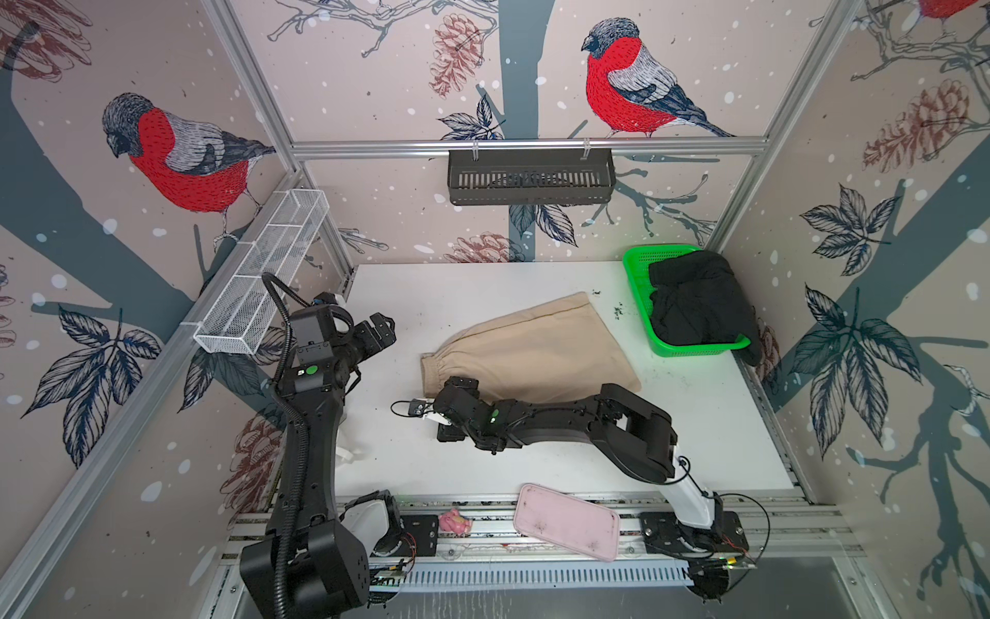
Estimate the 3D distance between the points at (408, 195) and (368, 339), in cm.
53.2
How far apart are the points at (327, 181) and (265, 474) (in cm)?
74.7
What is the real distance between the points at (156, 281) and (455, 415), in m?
0.546
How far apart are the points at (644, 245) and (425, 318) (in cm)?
72.8
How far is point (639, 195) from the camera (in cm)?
108.2
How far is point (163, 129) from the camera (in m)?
0.628
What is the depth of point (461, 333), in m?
1.045
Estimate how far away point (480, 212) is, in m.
1.124
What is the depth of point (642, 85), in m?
0.867
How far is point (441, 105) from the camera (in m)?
0.894
